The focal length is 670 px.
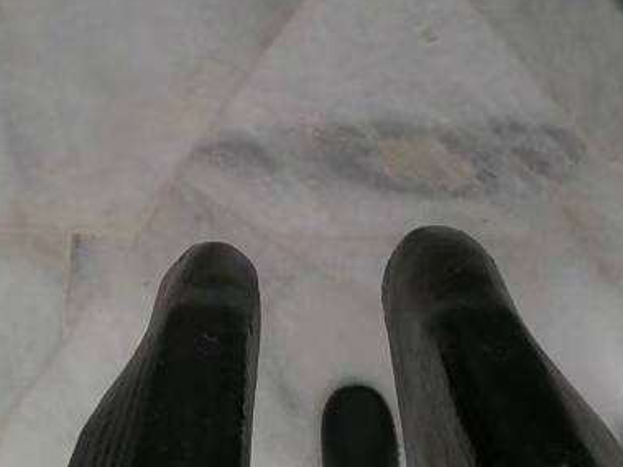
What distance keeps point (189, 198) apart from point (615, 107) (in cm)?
41.4

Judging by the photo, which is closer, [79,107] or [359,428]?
[359,428]

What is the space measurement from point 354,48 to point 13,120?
35.1cm

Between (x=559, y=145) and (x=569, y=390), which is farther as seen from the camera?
(x=559, y=145)

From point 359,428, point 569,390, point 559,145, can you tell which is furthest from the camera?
point 559,145

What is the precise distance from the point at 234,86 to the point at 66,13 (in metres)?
0.195

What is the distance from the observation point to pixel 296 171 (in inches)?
25.30

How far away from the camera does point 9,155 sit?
0.658 meters

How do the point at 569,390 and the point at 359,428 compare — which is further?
the point at 359,428

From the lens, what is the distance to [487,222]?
63.1 centimetres

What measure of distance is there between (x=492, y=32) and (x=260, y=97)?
9.22 inches

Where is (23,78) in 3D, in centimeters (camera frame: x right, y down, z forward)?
(-29.6, -16.0, 66.7)

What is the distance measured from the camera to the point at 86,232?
64.5 centimetres

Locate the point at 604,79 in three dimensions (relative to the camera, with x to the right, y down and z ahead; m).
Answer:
(0.277, -0.146, 0.644)

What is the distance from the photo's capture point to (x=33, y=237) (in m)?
0.646

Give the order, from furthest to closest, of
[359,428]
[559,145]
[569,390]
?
1. [559,145]
2. [359,428]
3. [569,390]

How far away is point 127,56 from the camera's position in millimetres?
664

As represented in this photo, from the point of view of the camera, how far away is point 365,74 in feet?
2.139

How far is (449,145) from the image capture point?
2.103 ft

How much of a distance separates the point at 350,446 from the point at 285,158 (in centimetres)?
27.2

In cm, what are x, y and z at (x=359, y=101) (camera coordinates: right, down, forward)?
(4.5, -12.8, 64.9)

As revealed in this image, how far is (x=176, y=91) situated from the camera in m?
0.657

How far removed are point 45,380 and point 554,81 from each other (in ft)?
1.862
